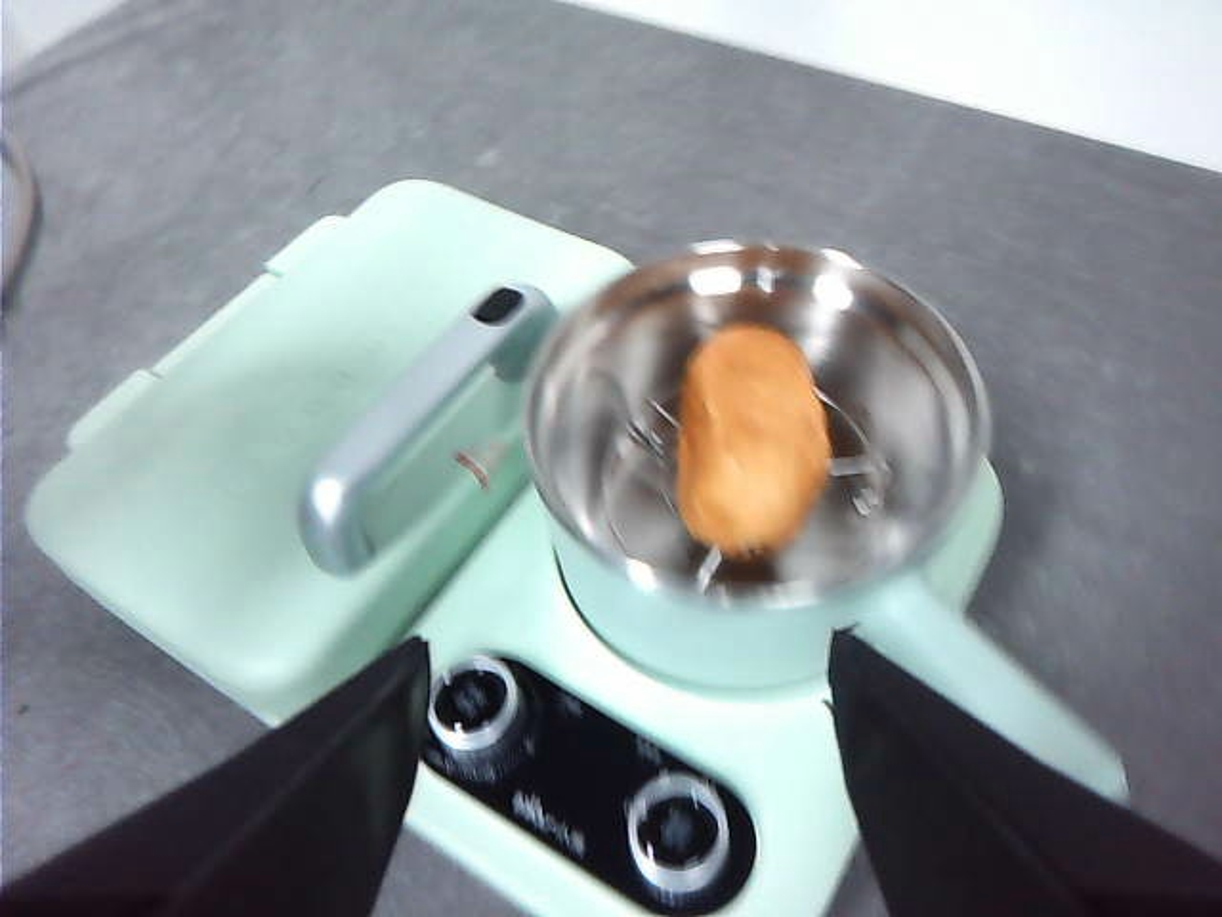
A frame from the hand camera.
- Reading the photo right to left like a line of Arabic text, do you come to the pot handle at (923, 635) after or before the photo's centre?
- Before.
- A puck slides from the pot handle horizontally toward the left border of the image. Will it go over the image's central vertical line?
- Yes.
